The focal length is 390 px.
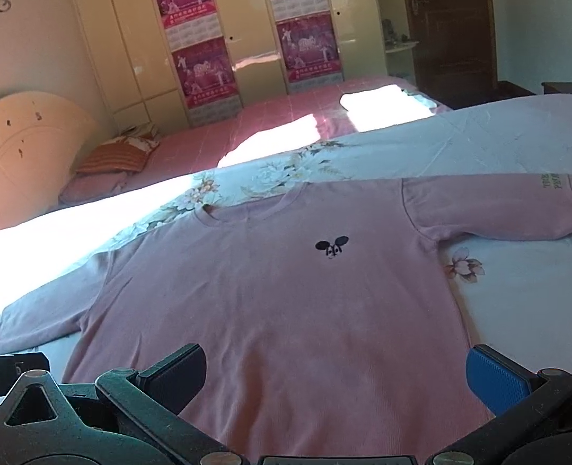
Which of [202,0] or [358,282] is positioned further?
[202,0]

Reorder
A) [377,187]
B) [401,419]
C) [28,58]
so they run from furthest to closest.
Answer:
[28,58], [377,187], [401,419]

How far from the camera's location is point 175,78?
2542 mm

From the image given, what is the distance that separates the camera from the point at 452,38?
2.84m

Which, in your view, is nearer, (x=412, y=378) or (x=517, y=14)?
(x=412, y=378)

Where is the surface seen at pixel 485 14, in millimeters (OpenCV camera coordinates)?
(1646, -1930, 2725)

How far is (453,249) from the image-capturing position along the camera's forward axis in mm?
444

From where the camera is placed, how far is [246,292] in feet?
1.56

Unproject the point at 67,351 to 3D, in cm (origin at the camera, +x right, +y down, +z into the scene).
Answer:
(-31.5, 16.1, 48.2)

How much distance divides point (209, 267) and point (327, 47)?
7.897 feet

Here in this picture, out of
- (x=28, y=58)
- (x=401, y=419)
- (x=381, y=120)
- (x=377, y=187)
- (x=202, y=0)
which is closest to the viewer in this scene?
(x=401, y=419)

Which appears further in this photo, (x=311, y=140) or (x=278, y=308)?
(x=311, y=140)

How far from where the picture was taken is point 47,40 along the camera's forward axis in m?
1.85

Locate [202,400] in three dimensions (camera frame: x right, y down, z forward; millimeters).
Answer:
(-87, 164, 363)

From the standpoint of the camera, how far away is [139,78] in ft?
8.23

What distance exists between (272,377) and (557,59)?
307.1 cm

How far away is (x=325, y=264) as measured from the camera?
479 mm

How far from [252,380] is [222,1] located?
257.7 centimetres

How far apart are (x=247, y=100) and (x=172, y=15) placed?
826 mm

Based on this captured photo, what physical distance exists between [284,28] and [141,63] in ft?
3.31

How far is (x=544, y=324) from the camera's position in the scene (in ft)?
1.05

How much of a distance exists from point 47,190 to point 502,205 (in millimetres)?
1949

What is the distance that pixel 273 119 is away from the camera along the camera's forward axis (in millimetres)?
1860
